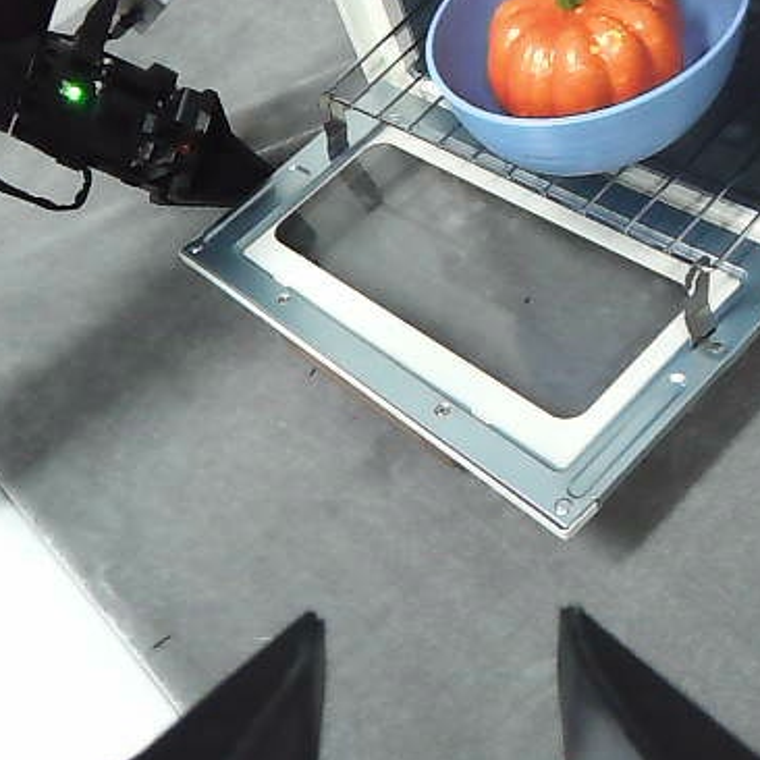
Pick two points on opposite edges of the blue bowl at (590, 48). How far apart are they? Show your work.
Physical size ≈ 12.8 cm
Edges: (428, 48), (738, 48)
Apparent size = 738 - 428 = 310 px
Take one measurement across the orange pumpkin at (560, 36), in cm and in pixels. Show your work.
Physical size ≈ 7.9 cm
Edges: (491, 36), (682, 36)
Apparent size = 682 - 491 = 191 px
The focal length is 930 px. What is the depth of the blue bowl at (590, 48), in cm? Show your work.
Distance from the camera = focal length × physical size / apparent size = 930 × 12.8 / 310 = 38.4 cm
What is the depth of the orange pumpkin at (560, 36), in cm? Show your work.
Distance from the camera = focal length × physical size / apparent size = 930 × 7.9 / 191 = 38.5 cm
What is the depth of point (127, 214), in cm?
62.4
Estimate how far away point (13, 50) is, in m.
0.426
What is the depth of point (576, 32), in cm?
37.7
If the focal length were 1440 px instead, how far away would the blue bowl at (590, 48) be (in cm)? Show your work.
Distance from the camera = focal length × physical size / apparent size = 1440 × 12.8 / 310 = 59.5 cm
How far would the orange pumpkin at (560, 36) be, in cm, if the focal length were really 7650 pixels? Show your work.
Distance from the camera = focal length × physical size / apparent size = 7650 × 7.9 / 191 = 316.4 cm
